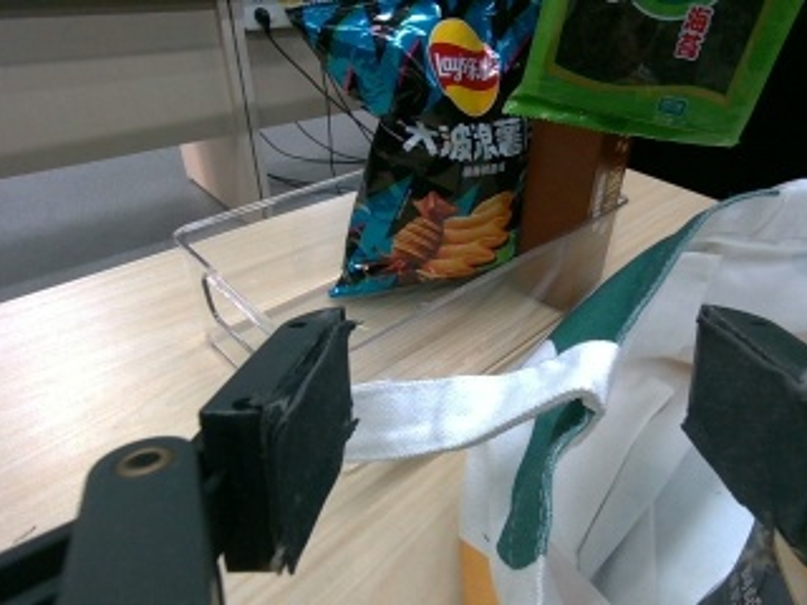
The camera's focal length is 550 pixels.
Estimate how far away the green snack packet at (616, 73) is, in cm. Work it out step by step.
Real span ≈ 12.3 cm
Edges: (525, 73), (767, 73)
Span in pixels = 767 - 525 = 242 px
Distance = focal length · real span / span in pixels = 550 · 12.3 / 242 = 28.0 cm
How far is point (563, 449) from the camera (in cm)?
13.9
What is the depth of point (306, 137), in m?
2.088
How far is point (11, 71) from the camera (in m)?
1.145
